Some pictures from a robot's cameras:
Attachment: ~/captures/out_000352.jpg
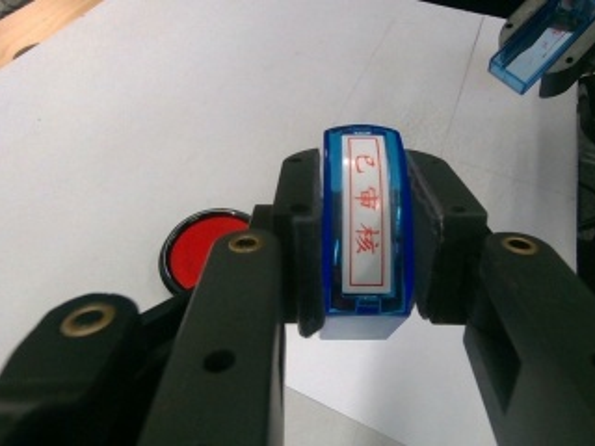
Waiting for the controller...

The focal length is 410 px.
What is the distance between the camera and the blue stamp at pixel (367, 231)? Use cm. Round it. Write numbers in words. nine centimetres
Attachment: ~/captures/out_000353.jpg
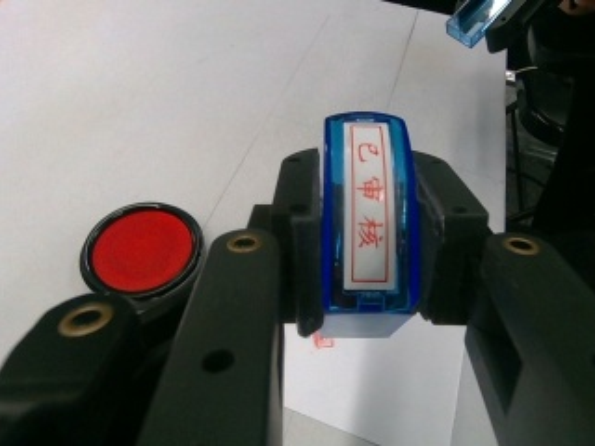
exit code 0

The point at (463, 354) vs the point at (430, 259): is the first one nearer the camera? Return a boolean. false
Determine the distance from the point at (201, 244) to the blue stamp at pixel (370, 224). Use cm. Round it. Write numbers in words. eighteen centimetres
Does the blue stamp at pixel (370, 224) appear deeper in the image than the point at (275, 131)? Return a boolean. false
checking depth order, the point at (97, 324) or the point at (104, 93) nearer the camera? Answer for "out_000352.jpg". the point at (97, 324)
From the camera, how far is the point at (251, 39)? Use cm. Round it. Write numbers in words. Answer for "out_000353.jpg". forty-one centimetres
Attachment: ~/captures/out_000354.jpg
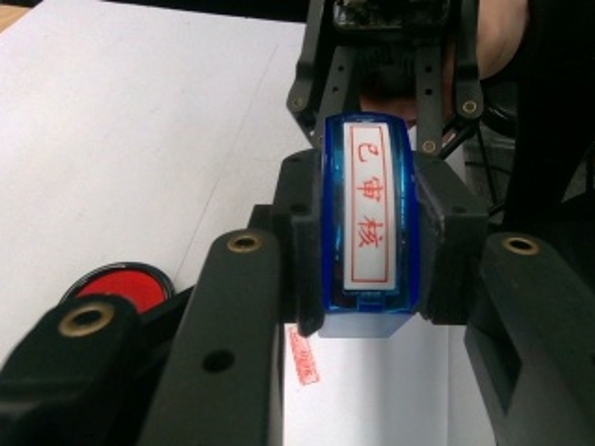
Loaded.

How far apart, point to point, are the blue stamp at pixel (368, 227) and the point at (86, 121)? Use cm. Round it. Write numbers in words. thirty-six centimetres
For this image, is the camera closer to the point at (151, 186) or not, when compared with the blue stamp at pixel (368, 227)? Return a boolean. false
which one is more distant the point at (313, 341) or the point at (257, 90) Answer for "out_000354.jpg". the point at (257, 90)
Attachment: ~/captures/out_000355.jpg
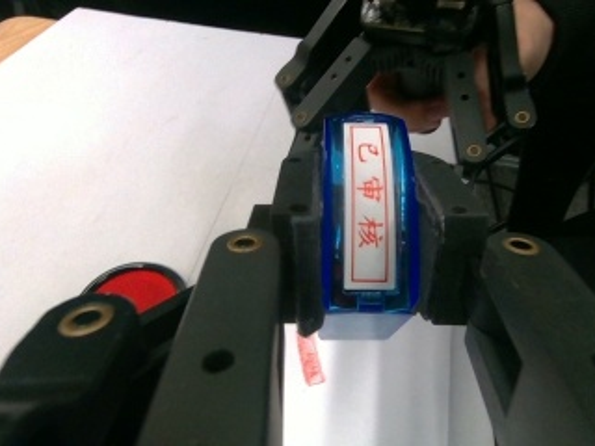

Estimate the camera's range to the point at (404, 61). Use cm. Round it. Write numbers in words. eighteen centimetres
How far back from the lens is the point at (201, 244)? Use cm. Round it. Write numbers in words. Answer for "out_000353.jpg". twenty-five centimetres
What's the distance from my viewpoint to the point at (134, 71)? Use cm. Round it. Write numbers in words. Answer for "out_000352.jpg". thirty-eight centimetres
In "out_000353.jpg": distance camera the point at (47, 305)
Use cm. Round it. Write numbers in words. twenty-four centimetres
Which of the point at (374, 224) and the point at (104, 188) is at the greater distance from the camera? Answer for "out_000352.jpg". the point at (104, 188)
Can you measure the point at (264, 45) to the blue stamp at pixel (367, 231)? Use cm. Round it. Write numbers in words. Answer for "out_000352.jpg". thirty-six centimetres
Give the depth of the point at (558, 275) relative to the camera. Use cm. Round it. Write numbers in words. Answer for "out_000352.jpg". seven centimetres
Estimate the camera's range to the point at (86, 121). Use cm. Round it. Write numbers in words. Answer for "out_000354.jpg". thirty-eight centimetres
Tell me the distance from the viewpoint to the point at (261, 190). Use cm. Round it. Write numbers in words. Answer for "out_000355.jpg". thirty-four centimetres
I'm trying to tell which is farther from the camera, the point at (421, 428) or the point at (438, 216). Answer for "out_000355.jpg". the point at (421, 428)
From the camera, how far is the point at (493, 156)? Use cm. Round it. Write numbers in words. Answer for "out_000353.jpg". thirty-three centimetres
